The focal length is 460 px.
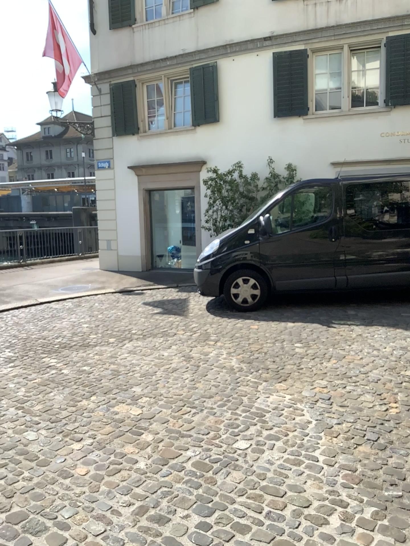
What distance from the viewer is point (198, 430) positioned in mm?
3090

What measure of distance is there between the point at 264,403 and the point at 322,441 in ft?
2.24

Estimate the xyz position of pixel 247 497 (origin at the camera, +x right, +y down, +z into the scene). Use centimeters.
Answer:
(21, 116, 235)

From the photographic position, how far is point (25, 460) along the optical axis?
9.30 ft

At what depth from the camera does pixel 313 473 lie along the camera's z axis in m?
2.53

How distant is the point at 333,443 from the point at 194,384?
56.1 inches

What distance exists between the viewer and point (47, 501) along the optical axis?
2396 millimetres

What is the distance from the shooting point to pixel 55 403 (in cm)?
370

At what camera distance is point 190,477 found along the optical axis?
99.8 inches

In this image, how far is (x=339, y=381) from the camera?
3.85 meters

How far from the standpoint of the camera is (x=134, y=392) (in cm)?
383

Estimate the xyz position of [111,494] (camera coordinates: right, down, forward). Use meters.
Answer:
(-0.50, 1.18, 2.42)

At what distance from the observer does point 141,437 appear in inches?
120

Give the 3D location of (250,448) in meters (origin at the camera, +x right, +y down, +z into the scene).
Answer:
(0.27, 1.10, 2.83)

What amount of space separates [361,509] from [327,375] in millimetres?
1835
